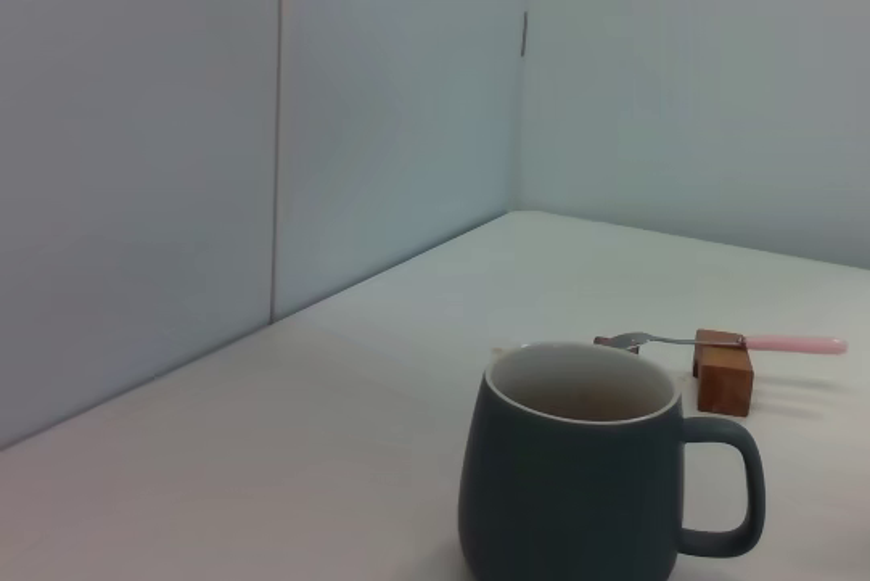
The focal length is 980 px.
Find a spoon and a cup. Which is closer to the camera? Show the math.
Spoon: pixel (812, 345), depth ≈ 62.4 cm
Cup: pixel (581, 430), depth ≈ 36.2 cm
Compare the depths: 36.2 < 62.4
Closer: cup
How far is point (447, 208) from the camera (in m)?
0.893
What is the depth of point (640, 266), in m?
0.866
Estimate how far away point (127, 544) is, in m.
0.422
